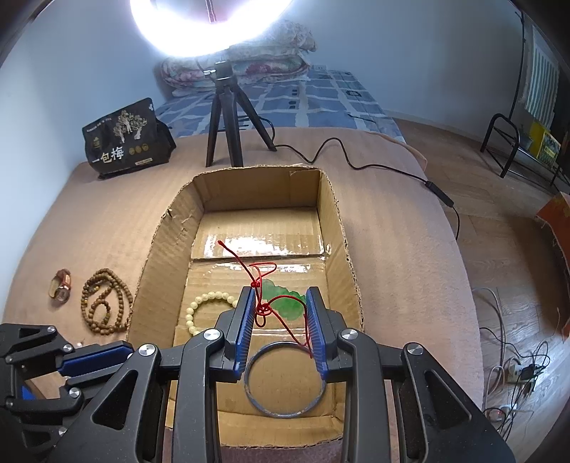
Query: What's the depth to the cardboard box at (x=338, y=229)? A rough figure will do. Tell me briefly.
Result: About 19 cm.
Query: i need the depth for the black bag at (x=125, y=141)
A rough figure will do. Answer in a sentence.
Result: I'd estimate 36 cm.
Query: If you stretched a string from the cardboard box at (x=338, y=229) straight to pixel (x=291, y=120), how long would it be? A rough figure will do. Answer in a sentence.
Result: I get 44 cm.
Query: Need depth of pixel (x=290, y=246) from the camera. A rough figure will do. Tell me briefly.
Result: Estimated at 25 cm.
Query: Which is further off, pixel (x=354, y=297) or pixel (x=147, y=189)? Answer in a sentence.
Result: Pixel (x=147, y=189) is deeper.
Query: Pixel (x=291, y=120) or pixel (x=468, y=214), farther from camera? Answer in a sentence.
Result: Pixel (x=468, y=214) is the more distant one.
Query: What depth would a depth sensor at the camera report for pixel (x=295, y=99)? A rough figure will do. Tell me briefly.
Result: Roughly 64 cm from the viewpoint.
